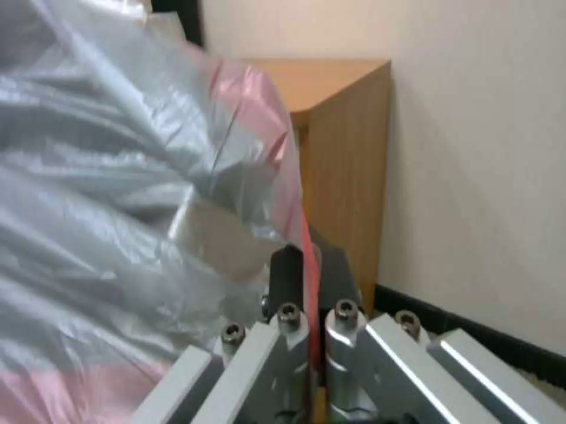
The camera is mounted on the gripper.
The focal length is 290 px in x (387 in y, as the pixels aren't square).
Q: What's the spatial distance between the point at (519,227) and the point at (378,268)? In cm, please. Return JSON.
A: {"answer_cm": 27.6}
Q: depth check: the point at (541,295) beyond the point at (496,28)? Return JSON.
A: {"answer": true}
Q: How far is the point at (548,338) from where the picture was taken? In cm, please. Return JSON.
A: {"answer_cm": 53.2}
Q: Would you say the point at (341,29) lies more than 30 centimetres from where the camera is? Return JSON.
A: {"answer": true}
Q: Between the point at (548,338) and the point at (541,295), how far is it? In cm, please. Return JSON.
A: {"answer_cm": 7.1}
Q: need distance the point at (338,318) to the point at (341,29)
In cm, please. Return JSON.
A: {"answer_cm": 56.0}
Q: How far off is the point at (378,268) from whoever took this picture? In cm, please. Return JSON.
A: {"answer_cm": 68.8}
